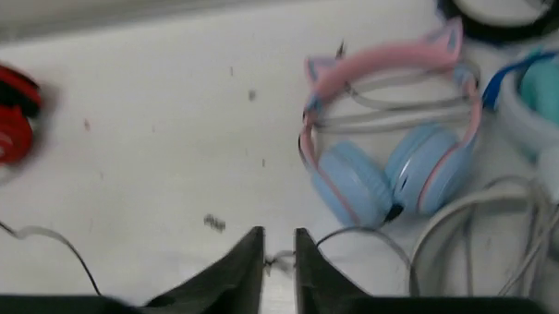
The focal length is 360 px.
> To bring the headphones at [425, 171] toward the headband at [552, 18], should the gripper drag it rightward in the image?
yes
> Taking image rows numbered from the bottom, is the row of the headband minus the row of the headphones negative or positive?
positive
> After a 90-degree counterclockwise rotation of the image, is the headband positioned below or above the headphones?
above
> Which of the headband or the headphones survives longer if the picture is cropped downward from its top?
the headphones
